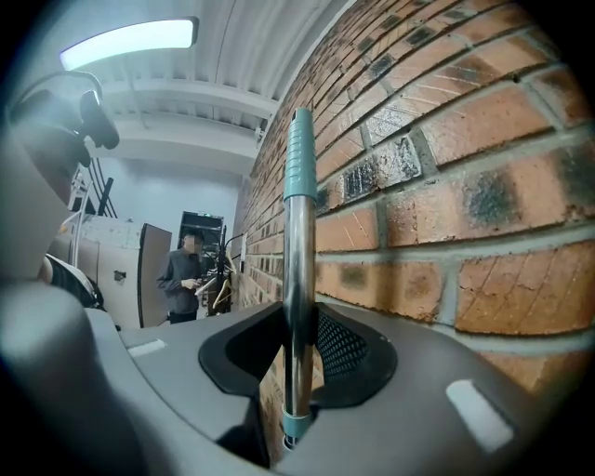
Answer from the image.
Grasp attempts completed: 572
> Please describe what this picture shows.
A wide-angle view shows a metal pole with teal ends standing upright between the black jaws of a gripper, next to a brick wall, with a person standing in the background.
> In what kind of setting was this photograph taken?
The photograph was taken indoors, beside a brick wall.
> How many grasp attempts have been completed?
A total of 572 grasp attempts have been completed.
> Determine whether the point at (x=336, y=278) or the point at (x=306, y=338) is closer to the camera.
point at (x=306, y=338)
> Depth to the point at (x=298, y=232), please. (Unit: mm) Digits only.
101
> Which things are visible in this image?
A metal and teal pole, a gripper, a brick wall, a ceiling light and a person.
